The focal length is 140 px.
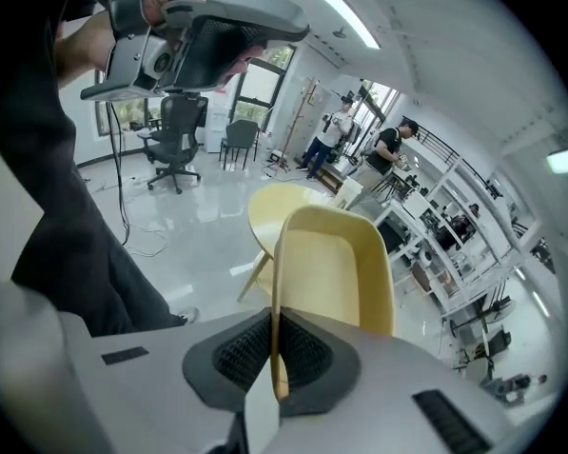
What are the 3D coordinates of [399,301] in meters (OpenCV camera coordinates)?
(1.553, 0.962, 1.499)

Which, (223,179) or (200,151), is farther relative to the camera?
(200,151)

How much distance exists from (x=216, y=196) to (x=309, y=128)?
2.862m

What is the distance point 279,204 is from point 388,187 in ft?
15.153

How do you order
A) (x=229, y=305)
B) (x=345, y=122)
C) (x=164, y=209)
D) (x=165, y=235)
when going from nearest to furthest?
(x=229, y=305), (x=165, y=235), (x=164, y=209), (x=345, y=122)

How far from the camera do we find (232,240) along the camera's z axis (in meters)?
1.281

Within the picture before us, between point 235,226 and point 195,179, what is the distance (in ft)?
3.265

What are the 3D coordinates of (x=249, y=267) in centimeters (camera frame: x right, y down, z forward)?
(-28.7, 34.3, 115.4)

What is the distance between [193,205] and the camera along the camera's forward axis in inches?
54.99

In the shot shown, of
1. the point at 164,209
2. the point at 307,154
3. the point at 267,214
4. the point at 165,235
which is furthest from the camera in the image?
the point at 307,154

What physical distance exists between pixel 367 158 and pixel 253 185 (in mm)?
1660

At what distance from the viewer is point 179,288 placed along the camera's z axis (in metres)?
0.817

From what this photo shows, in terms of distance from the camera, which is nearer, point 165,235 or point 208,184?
point 165,235

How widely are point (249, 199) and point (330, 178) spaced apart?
2.218 m

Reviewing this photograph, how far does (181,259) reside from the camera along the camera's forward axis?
38.02 inches

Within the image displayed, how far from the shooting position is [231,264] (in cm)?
111.7

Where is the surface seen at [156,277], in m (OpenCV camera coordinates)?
(-0.927, 0.357, 0.791)

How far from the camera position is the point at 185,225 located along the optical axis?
1191 millimetres

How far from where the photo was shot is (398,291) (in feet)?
5.289

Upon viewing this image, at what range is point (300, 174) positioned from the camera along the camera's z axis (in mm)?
3014

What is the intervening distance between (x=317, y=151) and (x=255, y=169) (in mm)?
1363

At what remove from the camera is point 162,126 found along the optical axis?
897 mm

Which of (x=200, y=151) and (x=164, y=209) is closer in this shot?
(x=164, y=209)
